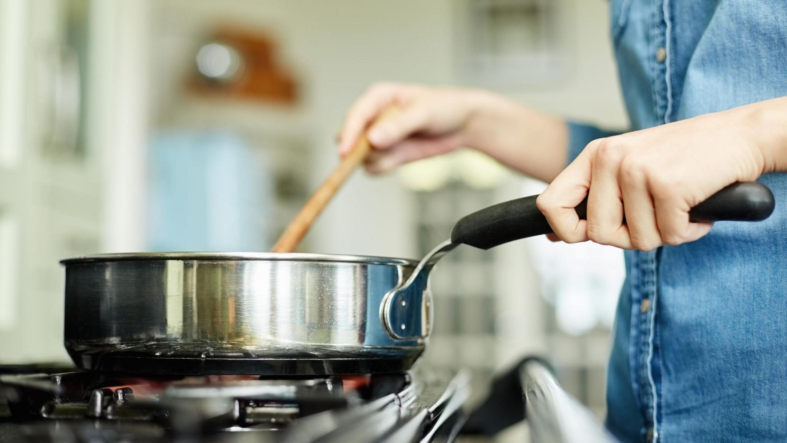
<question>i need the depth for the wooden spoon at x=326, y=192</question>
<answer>~93.1 centimeters</answer>
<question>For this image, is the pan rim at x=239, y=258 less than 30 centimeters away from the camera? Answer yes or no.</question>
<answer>No</answer>
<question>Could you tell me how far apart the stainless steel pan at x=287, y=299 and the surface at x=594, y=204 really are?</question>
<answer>~19.5 centimeters</answer>
